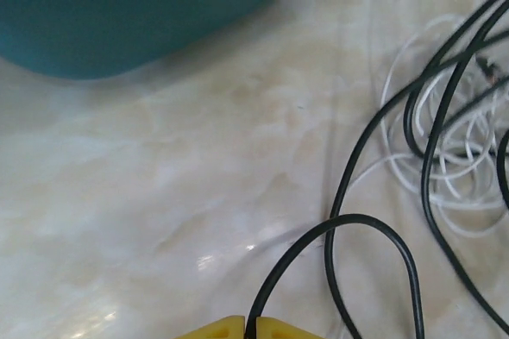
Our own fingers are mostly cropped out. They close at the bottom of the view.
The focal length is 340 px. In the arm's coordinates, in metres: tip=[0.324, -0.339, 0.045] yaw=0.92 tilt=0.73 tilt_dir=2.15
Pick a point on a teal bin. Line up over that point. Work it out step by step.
Teal bin: pixel (76, 39)
Going straight down, the gripper lands at: (225, 322)
Gap right in the image ≈ -0.051 m
Gap up in the image ≈ 0.077 m
Image right, in the arm's axes = (cos(yaw), sin(yaw)) = (cos(0.92), sin(0.92)) = (0.606, 0.796)
Image up, in the arm's axes = (-sin(yaw), cos(yaw)) = (-0.796, 0.606)
Move = gap right * image right + gap up * image up = -0.051 * (0.606, 0.796) + 0.077 * (-0.796, 0.606) = (-0.092, 0.006) m
Target = tip + move = (0.324, -0.339) + (-0.092, 0.006) = (0.232, -0.333) m
Distance to move = sqrt((-0.092)^2 + 0.006^2) = 0.092 m
Lined up before the move (within 0.02 m)? 0.092 >= 0.02, so no
